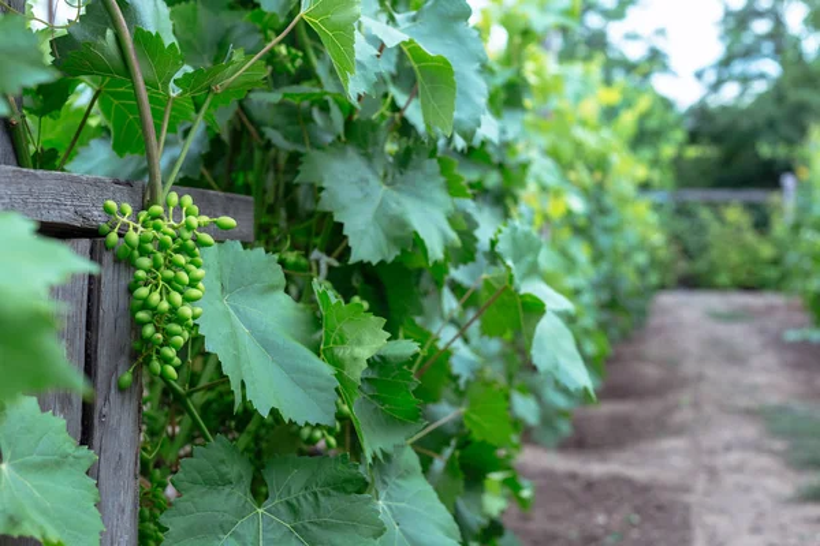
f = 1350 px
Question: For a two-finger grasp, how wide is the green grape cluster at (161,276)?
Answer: approximately 70 mm

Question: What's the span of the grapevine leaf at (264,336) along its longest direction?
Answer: approximately 145 mm

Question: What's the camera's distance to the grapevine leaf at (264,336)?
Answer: approximately 978 mm

